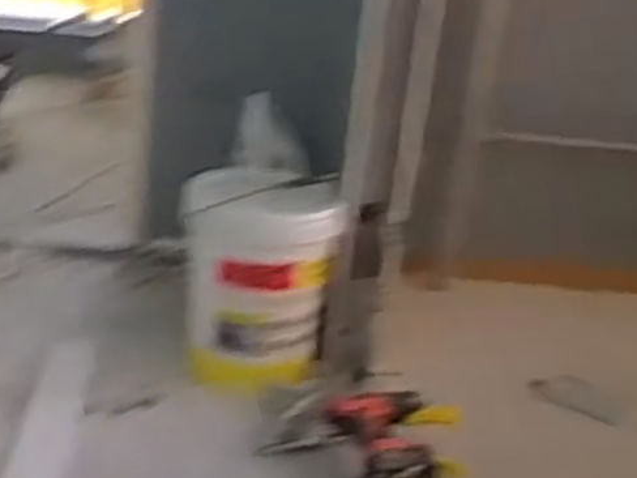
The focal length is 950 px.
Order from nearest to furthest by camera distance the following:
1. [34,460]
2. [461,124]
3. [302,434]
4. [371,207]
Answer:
1. [34,460]
2. [302,434]
3. [371,207]
4. [461,124]

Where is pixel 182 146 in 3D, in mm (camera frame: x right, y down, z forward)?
(-315, -212, 2195)

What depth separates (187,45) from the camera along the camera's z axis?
2.10 metres

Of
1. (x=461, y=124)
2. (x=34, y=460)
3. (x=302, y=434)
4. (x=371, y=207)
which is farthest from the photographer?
(x=461, y=124)

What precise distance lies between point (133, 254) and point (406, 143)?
887 millimetres

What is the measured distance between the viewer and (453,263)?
223.5 cm

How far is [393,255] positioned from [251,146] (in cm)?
42.3

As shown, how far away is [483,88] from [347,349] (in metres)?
0.62

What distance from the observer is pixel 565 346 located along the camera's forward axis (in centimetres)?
216.9

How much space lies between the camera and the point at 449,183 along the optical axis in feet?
7.00

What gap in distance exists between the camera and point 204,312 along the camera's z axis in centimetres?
181.9

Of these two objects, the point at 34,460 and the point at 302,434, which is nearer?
the point at 34,460

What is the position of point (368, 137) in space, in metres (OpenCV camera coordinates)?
(0.090, -0.184, 1.780)

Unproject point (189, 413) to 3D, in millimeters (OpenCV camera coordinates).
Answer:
(-240, 325, 1746)

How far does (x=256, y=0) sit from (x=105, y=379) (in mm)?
824

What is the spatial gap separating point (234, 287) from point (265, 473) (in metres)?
0.36

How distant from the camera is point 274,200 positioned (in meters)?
1.76

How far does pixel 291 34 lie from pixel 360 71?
0.27 m

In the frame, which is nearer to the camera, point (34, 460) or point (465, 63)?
point (34, 460)

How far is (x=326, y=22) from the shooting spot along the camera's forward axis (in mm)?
1914

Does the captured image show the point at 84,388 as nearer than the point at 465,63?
Yes

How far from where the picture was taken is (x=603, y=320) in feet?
7.09

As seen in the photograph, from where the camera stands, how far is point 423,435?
1.72 metres
